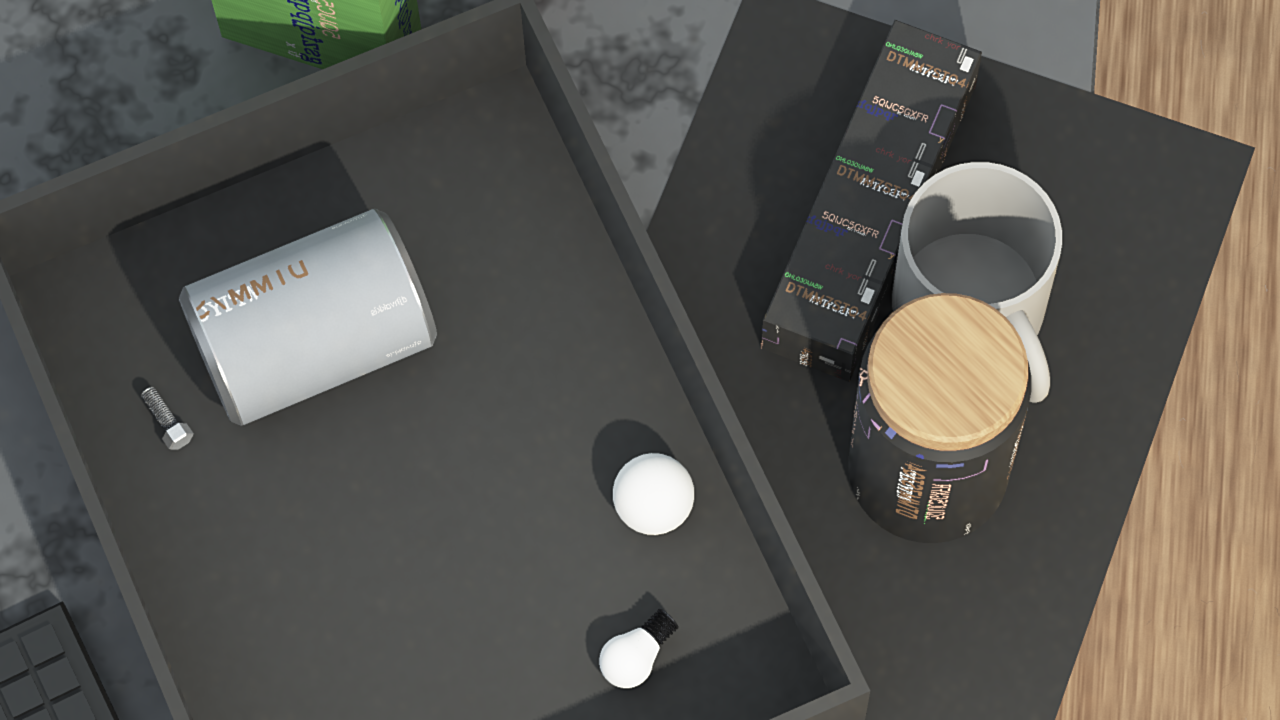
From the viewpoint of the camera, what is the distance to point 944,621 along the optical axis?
1.721 meters

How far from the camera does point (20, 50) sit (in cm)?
183.8

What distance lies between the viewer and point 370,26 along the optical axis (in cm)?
175.9

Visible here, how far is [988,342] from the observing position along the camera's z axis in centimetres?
161.5

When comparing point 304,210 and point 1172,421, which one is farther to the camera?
point 1172,421

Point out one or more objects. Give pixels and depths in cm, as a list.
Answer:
- bulb (635, 651): 168.9 cm
- bolt (167, 421): 174.9 cm

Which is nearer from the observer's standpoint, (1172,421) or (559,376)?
(559,376)

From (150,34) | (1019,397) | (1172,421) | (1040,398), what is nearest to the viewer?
(1019,397)

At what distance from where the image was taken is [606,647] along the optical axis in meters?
1.694

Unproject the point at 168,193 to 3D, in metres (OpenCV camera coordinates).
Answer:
(-0.239, -0.084, 1.782)

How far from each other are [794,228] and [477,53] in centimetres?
18.4

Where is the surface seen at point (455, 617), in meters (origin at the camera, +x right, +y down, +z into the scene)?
(-0.090, 0.126, 1.722)

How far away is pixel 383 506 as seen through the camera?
5.717ft

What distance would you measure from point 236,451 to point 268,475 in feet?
0.068

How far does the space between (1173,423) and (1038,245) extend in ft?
2.380

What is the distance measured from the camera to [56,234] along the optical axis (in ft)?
5.806

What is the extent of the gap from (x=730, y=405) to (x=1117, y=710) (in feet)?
2.549

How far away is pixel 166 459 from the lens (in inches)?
69.00
